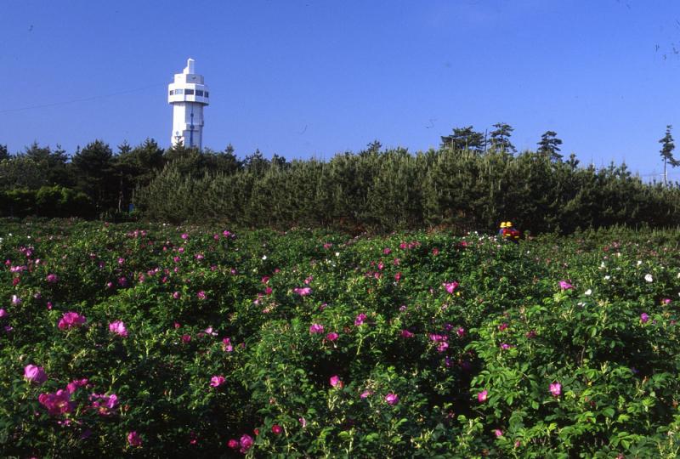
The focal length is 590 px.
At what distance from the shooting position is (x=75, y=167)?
35719 mm

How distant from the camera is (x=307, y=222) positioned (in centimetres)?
1828

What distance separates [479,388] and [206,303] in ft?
7.57

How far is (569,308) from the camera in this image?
297 centimetres

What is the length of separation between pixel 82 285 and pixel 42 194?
910 inches

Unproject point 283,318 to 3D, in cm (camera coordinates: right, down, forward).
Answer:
(-38, 60, 400)

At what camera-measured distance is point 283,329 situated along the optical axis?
3.18 meters

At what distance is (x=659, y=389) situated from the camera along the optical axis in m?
2.83

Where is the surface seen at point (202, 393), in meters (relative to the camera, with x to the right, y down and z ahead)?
(-0.62, 0.74, 2.67)

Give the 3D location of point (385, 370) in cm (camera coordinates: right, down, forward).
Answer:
(23, 72, 304)

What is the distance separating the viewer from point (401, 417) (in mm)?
2391

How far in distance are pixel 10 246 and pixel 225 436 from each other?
5.49 m

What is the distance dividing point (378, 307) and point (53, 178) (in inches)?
1447

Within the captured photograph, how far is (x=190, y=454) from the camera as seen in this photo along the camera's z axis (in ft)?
8.38

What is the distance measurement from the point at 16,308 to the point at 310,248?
384 cm

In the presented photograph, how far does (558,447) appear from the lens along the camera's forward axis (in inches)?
101

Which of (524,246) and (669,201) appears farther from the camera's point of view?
(669,201)

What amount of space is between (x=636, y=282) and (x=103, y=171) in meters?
33.9

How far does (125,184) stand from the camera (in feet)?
117

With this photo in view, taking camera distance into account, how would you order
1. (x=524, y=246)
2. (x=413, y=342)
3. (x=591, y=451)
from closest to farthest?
(x=591, y=451), (x=413, y=342), (x=524, y=246)

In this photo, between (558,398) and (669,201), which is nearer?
(558,398)

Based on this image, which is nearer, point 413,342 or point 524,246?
point 413,342

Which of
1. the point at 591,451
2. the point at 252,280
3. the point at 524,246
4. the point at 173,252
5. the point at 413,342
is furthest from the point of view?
the point at 524,246
